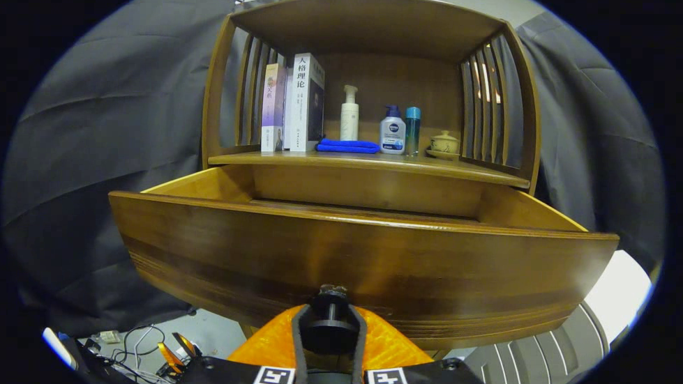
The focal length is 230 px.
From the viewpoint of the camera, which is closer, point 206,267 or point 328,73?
point 206,267

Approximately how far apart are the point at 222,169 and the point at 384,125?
373 mm

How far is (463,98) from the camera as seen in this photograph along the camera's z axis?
54.9 cm

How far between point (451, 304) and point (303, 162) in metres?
0.270

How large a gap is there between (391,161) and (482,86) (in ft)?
1.228

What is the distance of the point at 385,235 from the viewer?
11.9 centimetres

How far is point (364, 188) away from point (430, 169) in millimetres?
157

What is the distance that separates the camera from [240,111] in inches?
16.91

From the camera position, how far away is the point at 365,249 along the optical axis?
0.403 ft

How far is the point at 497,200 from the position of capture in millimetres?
326

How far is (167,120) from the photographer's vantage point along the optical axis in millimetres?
674

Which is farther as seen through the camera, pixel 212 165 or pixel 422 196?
pixel 422 196

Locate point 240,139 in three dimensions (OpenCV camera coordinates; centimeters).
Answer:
(-21.6, -13.5, 45.0)

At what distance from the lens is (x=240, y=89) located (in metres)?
0.414

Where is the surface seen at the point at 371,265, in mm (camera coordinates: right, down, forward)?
(18, 48, 125)

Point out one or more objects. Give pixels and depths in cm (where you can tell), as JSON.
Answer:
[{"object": "drawer knob", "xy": [331, 313]}, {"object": "countertop", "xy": [372, 162], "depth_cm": 31.1}, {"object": "folded blue cloth", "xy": [348, 145], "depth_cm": 49.0}, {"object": "small teapot", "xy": [444, 145], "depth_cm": 52.0}]

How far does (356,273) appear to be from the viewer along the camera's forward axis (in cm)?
12.8

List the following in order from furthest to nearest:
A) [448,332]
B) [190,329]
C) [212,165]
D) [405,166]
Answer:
[190,329] > [212,165] > [405,166] > [448,332]
